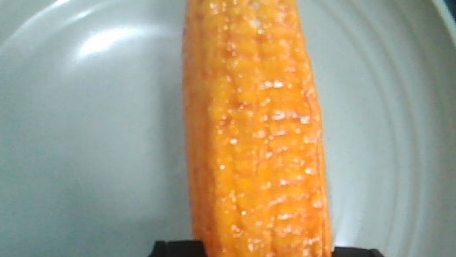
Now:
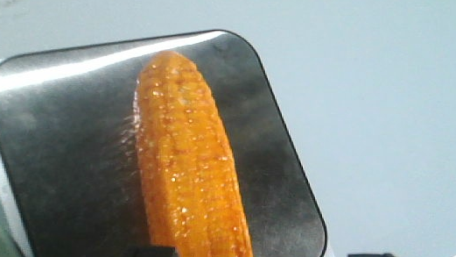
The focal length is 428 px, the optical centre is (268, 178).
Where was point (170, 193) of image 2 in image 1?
moved
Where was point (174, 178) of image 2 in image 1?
moved
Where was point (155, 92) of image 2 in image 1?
moved
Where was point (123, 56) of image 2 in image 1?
out of view
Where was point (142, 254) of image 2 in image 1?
on the gripper
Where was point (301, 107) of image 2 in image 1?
out of view
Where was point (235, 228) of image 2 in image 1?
moved
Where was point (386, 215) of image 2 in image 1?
out of view
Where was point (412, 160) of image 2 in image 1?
out of view
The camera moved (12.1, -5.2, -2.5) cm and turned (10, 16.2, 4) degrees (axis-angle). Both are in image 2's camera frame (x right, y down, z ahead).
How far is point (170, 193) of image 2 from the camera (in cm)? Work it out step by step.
In image 1: it moved, so can't triangulate
Depth ≈ 16.9 cm
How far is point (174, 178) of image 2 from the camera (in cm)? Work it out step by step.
In image 1: it moved, so can't triangulate
Depth ≈ 17.0 cm
